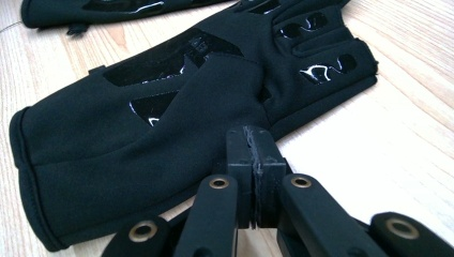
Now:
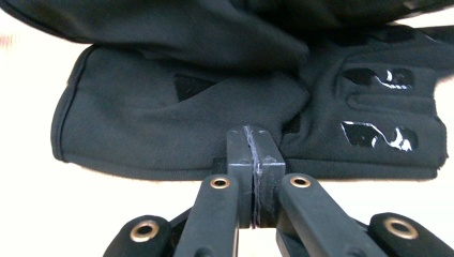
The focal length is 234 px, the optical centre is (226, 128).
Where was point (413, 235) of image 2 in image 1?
on the gripper
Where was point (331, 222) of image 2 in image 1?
on the gripper
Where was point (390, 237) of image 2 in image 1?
on the gripper
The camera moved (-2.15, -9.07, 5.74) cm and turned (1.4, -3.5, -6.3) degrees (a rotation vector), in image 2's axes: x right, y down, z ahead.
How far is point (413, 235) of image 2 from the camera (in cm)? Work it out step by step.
Same point in image 1: it moves with the camera, so can't triangulate
Depth by eye ≈ 5.1 cm
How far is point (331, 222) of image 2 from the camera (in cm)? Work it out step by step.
Same point in image 1: it moves with the camera, so can't triangulate
Depth by eye ≈ 5.3 cm
